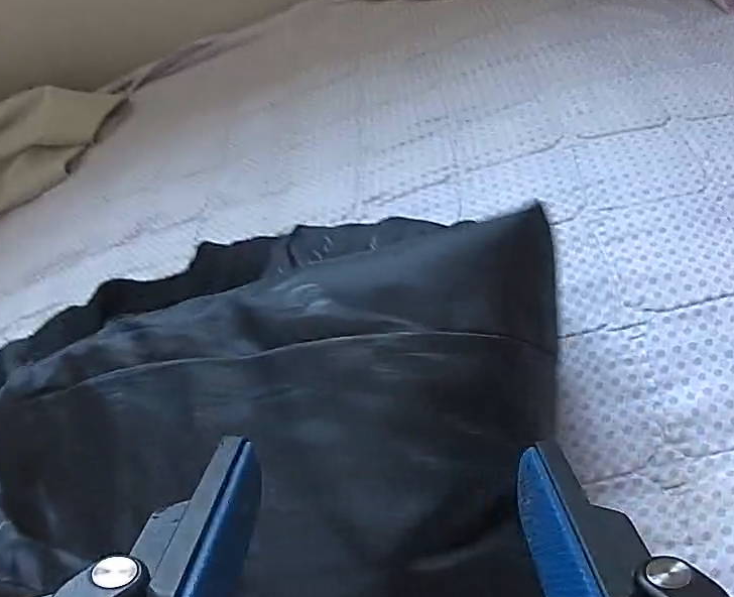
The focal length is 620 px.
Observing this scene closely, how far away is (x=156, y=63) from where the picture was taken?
833 millimetres

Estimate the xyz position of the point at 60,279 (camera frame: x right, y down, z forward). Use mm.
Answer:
(-296, -18, 552)

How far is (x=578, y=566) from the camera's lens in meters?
0.074

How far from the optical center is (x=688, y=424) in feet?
0.767

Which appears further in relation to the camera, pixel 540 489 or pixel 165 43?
pixel 165 43

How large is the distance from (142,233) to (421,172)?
270 millimetres

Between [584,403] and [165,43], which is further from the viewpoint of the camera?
[165,43]

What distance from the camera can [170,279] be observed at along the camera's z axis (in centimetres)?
45.2

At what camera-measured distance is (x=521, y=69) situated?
1.536 feet

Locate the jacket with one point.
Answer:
[347,373]

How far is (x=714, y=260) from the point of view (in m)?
0.276

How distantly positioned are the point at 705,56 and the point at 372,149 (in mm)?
270

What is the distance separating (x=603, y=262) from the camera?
307 millimetres

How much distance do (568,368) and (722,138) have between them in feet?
0.615

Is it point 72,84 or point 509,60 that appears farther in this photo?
point 72,84

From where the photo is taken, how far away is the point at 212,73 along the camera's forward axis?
2.443 ft

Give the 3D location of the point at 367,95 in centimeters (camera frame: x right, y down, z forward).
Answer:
(0.0, -18.4, 54.5)

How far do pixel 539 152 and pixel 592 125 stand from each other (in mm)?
42
